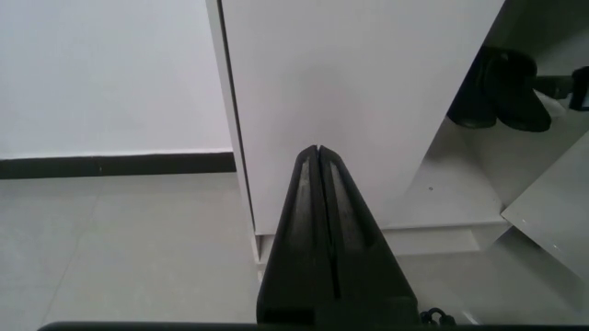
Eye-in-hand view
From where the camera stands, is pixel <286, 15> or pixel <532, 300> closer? Pixel <286, 15>
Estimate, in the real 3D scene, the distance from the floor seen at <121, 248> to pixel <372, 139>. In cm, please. 40.6 centimeters
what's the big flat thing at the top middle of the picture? it looks like a plain white cabinet door or panel.
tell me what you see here a dark gripper points toward a white cabinet-like unit standing on a pale floor, with some dark items on a shelf at the right.
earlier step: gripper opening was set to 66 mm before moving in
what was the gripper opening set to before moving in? 66 mm
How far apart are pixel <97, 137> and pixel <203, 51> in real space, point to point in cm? 23.2 centimeters
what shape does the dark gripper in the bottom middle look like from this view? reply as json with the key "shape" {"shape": "tapered, narrowing toward the top"}
